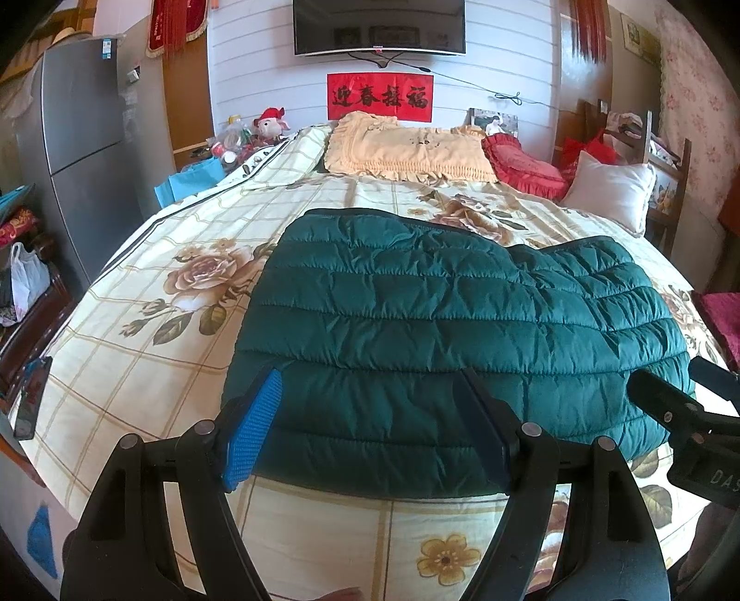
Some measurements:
- Is it the surface at column 566, row 236 or the surface at column 251, row 532 that's farther from the camera?
- the surface at column 566, row 236
- Range to the surface at column 373, row 525?
- 6.0 inches
- How far is the surface at column 480, row 211 from where the picture was taken?
- 23.3 inches
